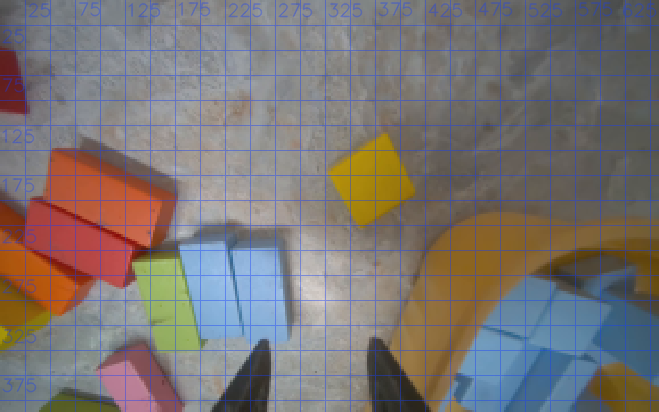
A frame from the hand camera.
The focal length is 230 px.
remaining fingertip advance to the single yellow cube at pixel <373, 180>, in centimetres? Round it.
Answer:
4
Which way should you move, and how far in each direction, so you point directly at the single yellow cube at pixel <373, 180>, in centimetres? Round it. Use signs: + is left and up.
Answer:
(-2, 5)
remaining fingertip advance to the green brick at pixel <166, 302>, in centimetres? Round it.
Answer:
4
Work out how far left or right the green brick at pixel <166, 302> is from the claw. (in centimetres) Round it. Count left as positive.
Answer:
10
